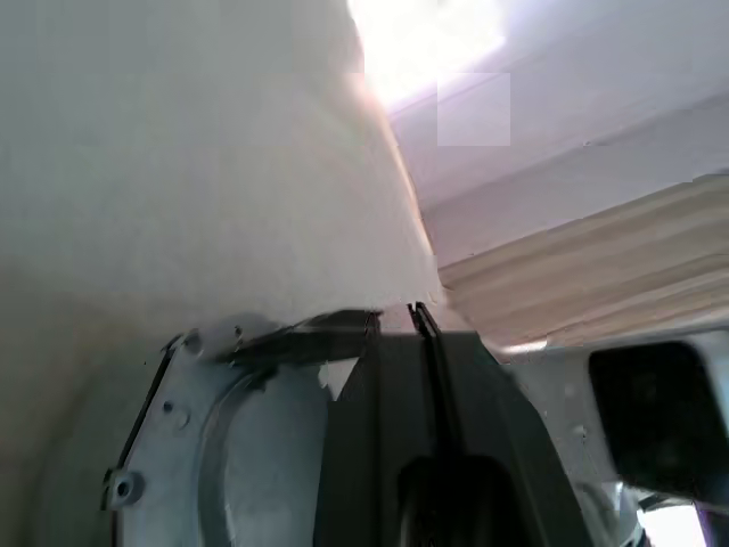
Question: At which pixel can you see any housing, and how far away, in m? Answer 'unknown' if you can't see it.
Answer: <194, 423>, 0.11 metres

Question: what depth is the spot at pixel <27, 258> at
A rough figure will do.
Answer: The z-distance from the camera to the spot at pixel <27, 258> is 0.12 metres.

Question: Not the pixel distance, the real one: how far is the spot at pixel <286, 473> from the spot at pixel <707, 384>? A rough figure will do.
Answer: The vector from the spot at pixel <286, 473> to the spot at pixel <707, 384> has a length of 0.13 metres.

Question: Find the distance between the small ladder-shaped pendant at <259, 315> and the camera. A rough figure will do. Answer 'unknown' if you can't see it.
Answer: unknown

